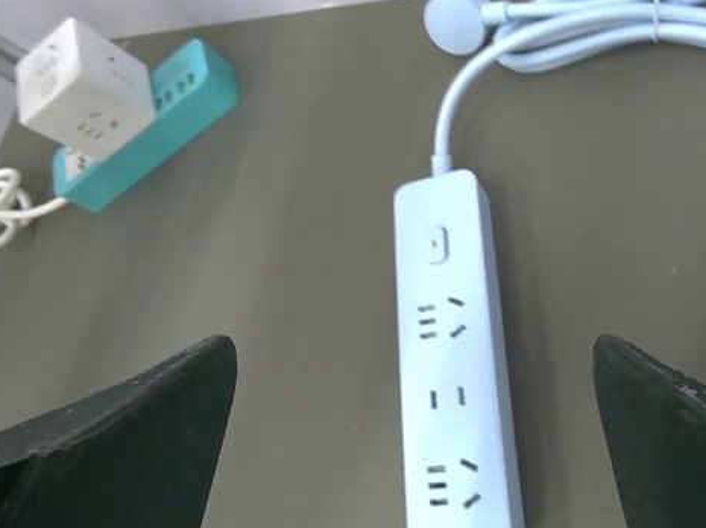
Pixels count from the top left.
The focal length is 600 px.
Which way should the white plastic cube socket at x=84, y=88 slide to get farther from the centre of the photo, left or right?
A. left
B. right
A
When the teal power strip is pulled away from the white plastic cube socket, which side of the teal power strip goes first, right or left?
A. right
B. left
A
Would a rule saying the gripper must be to the right of the teal power strip, in the camera's view, be satisfied?
A. yes
B. no
A
